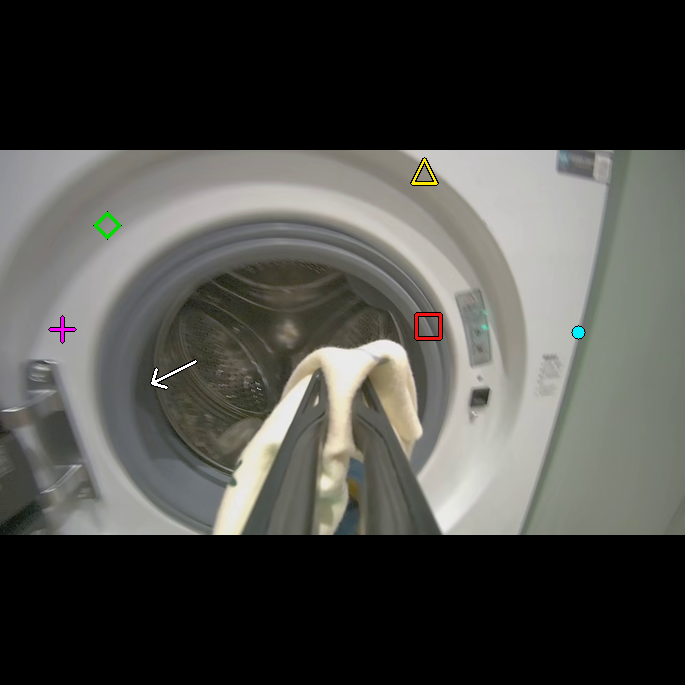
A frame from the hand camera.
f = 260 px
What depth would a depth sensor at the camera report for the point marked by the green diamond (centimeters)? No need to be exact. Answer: 19 cm.
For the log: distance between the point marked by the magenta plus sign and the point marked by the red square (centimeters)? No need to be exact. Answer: 31 cm.
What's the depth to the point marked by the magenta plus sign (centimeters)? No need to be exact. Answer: 20 cm.
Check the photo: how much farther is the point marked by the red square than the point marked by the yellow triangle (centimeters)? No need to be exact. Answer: 4 cm.
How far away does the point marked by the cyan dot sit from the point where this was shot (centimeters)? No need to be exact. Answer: 25 cm.
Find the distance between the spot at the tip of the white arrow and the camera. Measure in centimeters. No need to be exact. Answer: 25 cm.
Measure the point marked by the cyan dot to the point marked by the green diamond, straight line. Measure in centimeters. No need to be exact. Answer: 42 cm.
